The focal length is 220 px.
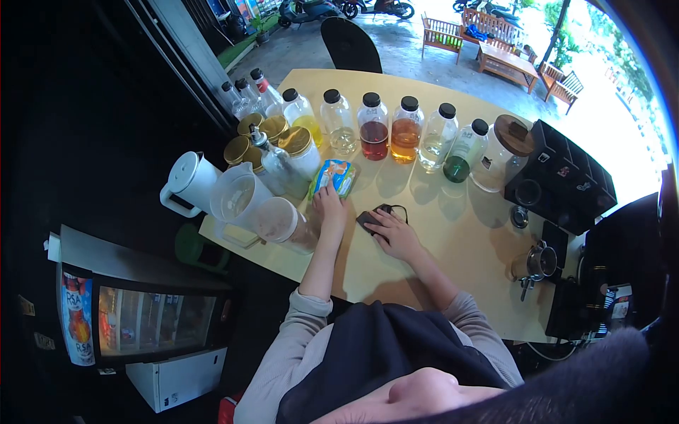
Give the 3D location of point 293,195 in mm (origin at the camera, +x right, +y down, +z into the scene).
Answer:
(-149, -69, 629)

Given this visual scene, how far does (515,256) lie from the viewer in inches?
19.40

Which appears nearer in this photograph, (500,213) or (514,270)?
(514,270)

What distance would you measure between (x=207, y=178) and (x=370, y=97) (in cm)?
47.2

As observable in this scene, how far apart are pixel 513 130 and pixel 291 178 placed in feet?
2.041

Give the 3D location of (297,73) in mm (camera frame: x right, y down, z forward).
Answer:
(-223, -695, 850)

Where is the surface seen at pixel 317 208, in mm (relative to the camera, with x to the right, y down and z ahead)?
(-67, -27, 546)

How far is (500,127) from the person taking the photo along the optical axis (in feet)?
1.298

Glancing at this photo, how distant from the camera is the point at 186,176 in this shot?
461 mm

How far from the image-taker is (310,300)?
0.433 m

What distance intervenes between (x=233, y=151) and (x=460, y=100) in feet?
3.210

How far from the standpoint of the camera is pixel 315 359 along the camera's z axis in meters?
0.243

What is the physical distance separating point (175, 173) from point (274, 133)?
1.020ft

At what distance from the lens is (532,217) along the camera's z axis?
20.20 inches

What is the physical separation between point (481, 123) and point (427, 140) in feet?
0.598

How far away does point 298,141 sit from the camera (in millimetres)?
505

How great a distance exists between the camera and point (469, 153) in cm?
53.4

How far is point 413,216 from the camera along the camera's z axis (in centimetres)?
58.1

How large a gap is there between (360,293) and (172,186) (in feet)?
1.948
